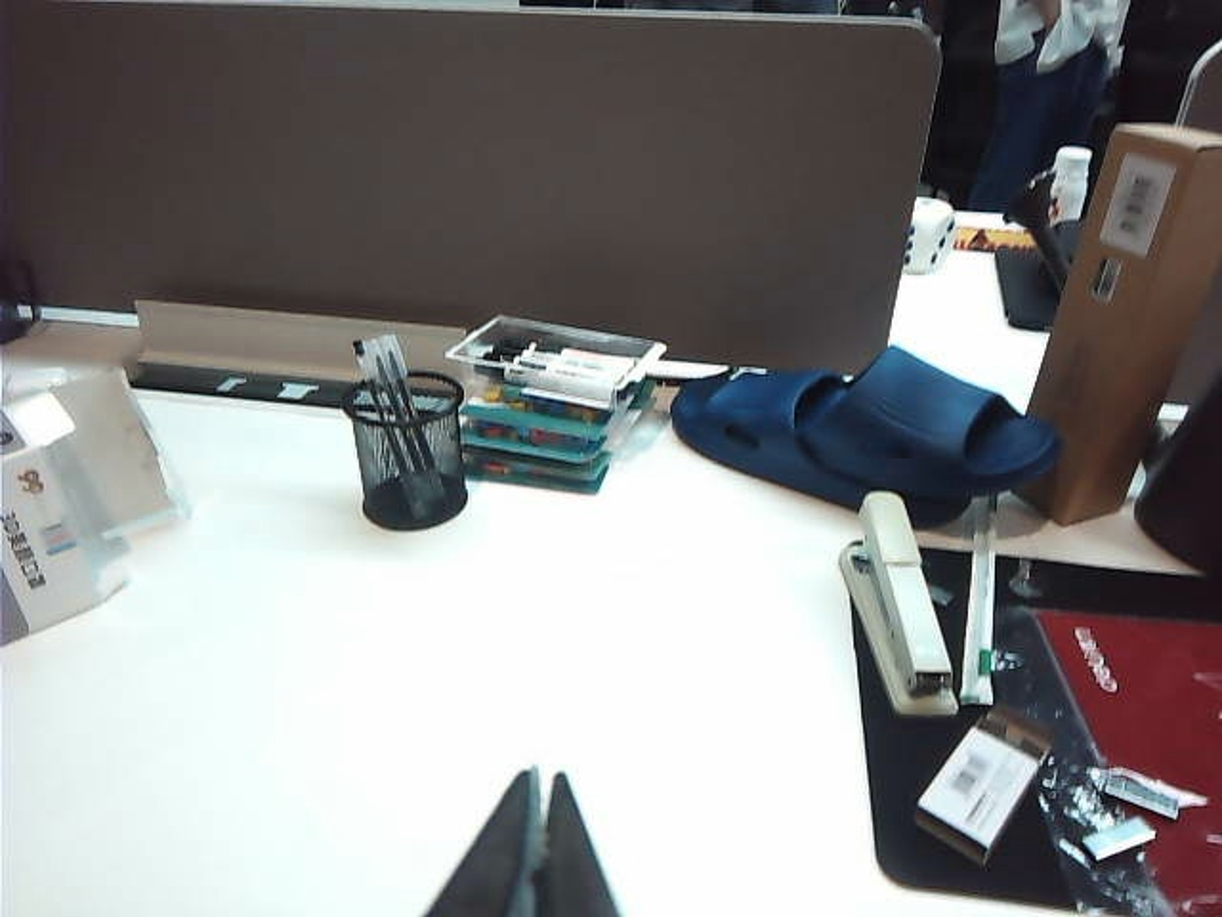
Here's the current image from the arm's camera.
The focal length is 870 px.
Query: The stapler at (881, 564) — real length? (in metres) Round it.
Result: 0.15
